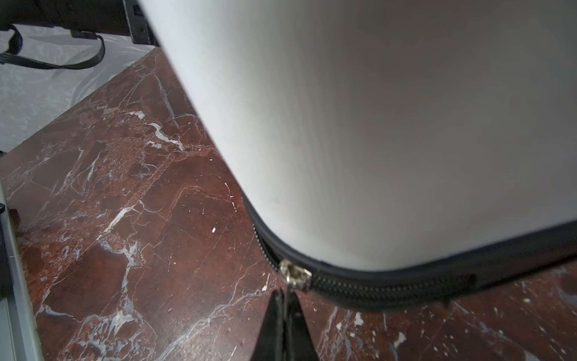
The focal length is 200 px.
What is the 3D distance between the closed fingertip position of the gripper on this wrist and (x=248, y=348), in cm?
10.2

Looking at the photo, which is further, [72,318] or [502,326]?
[72,318]

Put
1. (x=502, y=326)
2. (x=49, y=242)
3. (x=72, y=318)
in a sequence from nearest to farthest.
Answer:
(x=502, y=326) → (x=72, y=318) → (x=49, y=242)

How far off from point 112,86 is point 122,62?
0.090 metres

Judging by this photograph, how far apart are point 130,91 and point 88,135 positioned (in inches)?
4.83

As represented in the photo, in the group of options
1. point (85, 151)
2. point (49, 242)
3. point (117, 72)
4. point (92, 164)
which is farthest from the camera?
point (117, 72)

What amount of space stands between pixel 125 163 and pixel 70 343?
21.5 cm

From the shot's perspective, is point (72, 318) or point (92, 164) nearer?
point (72, 318)

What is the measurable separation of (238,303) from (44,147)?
51.0cm

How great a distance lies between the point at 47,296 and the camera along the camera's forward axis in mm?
228

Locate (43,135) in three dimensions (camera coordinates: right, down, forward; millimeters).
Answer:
(-501, -93, 430)

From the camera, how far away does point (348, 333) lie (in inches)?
6.00

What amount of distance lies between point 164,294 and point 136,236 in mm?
85

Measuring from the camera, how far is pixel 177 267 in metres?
0.210

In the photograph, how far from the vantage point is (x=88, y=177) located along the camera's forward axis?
1.054ft

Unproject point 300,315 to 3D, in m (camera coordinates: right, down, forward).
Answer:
(0.007, 0.046, 0.075)

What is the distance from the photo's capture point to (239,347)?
163 mm

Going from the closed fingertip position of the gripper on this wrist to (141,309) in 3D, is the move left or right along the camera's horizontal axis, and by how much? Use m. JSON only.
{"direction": "left", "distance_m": 0.133}

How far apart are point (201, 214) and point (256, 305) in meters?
0.115

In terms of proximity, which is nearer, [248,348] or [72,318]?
[248,348]

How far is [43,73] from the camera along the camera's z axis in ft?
1.517

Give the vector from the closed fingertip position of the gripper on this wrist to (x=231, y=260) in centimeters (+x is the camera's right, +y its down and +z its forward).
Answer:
(-4.7, 2.2, 10.7)

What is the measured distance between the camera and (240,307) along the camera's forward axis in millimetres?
178

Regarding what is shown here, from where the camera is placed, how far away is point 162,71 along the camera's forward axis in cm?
45.7

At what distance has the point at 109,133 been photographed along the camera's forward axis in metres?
0.373

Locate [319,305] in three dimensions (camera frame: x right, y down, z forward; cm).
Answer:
(3.1, 9.4, 16.5)

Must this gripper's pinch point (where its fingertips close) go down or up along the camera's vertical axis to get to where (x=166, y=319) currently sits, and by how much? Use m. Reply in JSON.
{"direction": "down", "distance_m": 0.068}
